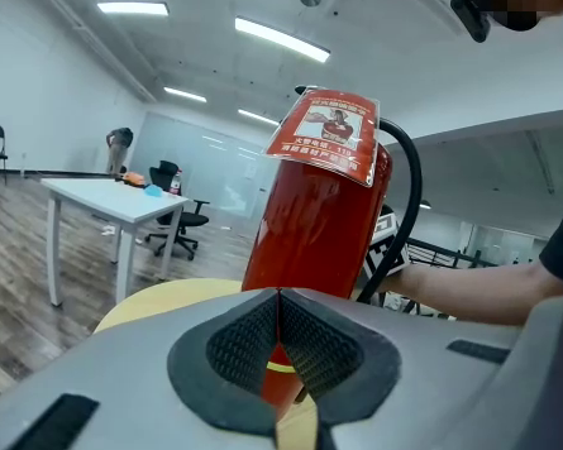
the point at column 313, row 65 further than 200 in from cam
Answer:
No.
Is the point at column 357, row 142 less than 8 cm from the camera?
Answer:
No.
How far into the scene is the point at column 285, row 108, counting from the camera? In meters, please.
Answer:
5.203 m.
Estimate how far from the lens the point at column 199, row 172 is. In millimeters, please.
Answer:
5519 mm.
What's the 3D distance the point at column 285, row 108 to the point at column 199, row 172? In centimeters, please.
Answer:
339.0 cm.
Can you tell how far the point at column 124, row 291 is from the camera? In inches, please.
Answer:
31.0 in.
